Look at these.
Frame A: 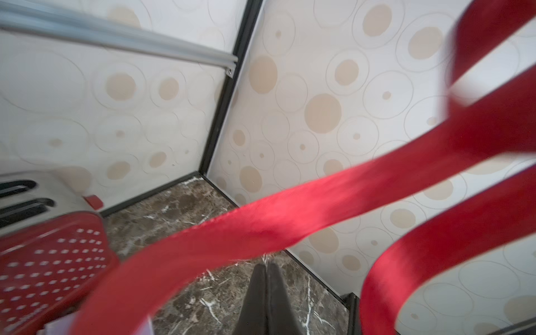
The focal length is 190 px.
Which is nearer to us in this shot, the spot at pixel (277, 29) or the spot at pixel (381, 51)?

the spot at pixel (381, 51)

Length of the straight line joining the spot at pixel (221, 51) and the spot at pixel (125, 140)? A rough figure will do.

approx. 35 cm

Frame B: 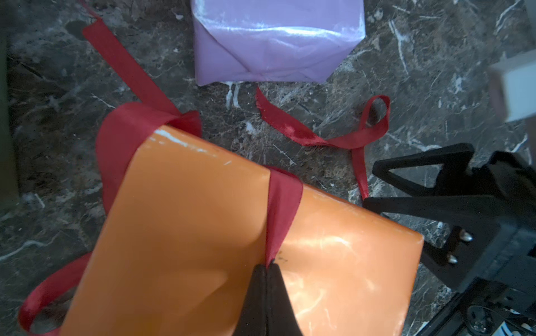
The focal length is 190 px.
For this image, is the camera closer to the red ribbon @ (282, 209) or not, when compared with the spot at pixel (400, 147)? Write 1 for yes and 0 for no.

1

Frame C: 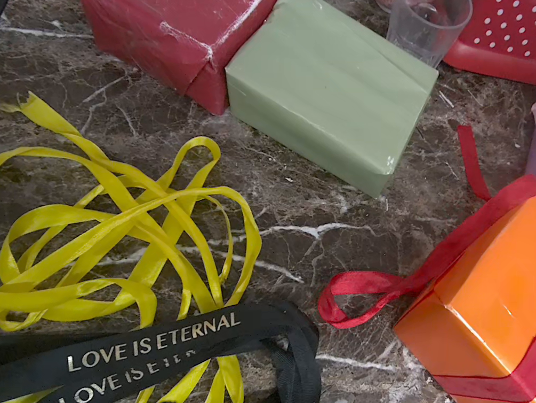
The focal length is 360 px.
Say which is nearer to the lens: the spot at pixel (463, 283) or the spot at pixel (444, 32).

the spot at pixel (463, 283)

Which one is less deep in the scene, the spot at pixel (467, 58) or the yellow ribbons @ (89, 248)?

the yellow ribbons @ (89, 248)

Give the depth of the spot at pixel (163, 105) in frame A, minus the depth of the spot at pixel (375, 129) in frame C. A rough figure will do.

20 cm

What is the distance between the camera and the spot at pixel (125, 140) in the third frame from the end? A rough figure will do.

approx. 48 cm

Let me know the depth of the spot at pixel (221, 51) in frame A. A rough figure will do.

approx. 55 cm

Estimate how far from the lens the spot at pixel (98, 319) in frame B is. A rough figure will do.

approx. 7 cm

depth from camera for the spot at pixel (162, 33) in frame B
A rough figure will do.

approx. 18 cm

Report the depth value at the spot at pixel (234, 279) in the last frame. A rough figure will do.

approx. 33 cm

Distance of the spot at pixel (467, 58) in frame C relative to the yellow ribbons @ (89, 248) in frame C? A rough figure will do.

approx. 43 cm

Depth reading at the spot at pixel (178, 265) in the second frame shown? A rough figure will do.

approx. 8 cm

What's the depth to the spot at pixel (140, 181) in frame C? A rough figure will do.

approx. 34 cm

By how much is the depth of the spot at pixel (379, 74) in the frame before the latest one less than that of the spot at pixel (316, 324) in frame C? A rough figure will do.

7 cm

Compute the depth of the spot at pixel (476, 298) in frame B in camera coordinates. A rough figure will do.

approx. 28 cm

